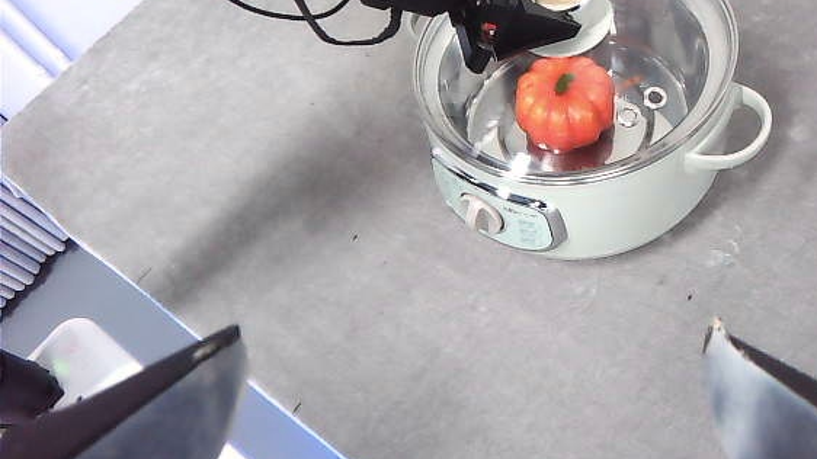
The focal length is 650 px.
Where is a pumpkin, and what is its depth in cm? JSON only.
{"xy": [564, 102], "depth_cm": 50.1}
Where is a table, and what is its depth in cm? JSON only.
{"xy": [435, 308], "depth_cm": 55.5}
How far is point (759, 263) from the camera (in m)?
0.524
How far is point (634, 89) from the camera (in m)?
0.562
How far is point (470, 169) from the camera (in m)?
0.464
